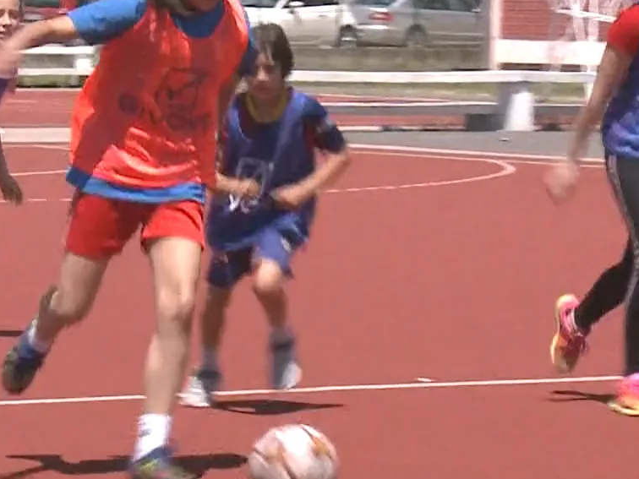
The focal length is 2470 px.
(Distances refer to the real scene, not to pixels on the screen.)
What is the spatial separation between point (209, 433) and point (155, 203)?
1363 mm

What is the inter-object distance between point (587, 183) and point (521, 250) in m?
5.57

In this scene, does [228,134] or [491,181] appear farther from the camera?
[491,181]

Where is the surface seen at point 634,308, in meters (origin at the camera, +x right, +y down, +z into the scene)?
(1.18, 0.26, 9.32)

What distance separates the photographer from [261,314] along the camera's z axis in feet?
39.5

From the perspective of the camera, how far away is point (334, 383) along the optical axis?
9.86 m

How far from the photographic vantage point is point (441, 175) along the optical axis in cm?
2149

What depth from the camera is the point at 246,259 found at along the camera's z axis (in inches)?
361

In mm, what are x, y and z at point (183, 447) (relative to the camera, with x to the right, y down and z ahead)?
(-459, 703, 8347)

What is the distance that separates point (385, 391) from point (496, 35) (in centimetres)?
4307

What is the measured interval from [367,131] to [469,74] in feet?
11.1

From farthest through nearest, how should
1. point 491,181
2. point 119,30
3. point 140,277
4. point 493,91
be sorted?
point 493,91 > point 491,181 > point 140,277 > point 119,30

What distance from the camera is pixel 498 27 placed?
172 feet

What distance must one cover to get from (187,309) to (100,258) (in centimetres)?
45

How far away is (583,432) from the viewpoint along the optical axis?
8.76m

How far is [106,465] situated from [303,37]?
4952 centimetres

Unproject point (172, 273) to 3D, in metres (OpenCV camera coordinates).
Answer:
(-0.45, 0.10, 7.47)

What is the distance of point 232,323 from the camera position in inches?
462

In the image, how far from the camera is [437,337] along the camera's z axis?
444 inches

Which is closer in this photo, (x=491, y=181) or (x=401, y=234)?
(x=401, y=234)

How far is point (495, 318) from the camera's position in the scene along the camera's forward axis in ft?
39.5

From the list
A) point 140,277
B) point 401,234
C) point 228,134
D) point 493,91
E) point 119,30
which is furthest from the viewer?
point 493,91

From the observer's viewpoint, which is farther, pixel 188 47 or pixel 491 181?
pixel 491 181
